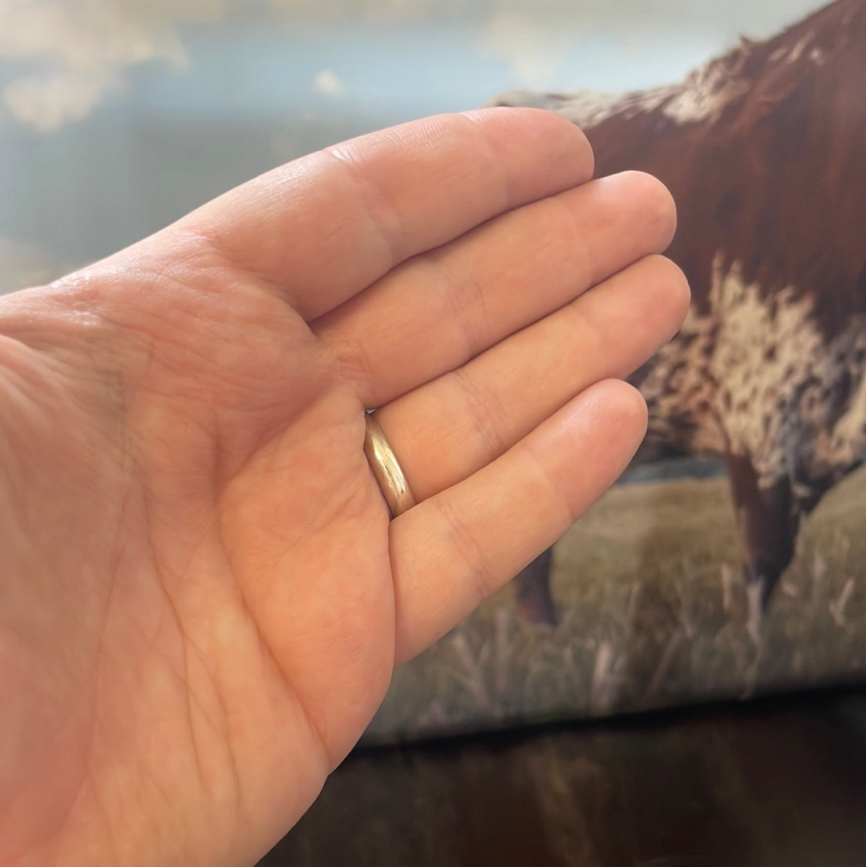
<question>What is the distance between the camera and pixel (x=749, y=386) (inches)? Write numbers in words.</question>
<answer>ten inches</answer>
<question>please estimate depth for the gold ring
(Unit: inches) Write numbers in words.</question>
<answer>seven inches</answer>
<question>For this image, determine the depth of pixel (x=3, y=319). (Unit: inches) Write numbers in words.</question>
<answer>six inches</answer>
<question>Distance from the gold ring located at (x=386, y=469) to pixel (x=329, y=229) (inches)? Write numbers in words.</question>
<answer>two inches</answer>
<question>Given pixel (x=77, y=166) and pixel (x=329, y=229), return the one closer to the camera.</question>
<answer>pixel (x=329, y=229)</answer>
